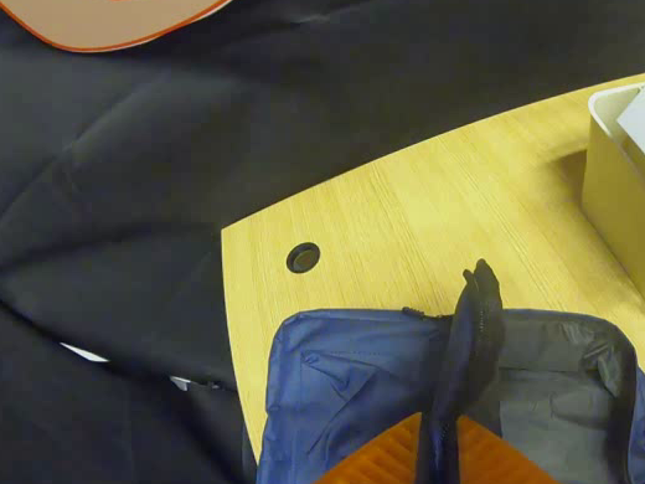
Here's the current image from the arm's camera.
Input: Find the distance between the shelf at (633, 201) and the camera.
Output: 32.8 cm
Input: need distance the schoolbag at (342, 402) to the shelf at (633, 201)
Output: 38.4 cm
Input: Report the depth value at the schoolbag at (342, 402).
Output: 33.0 cm
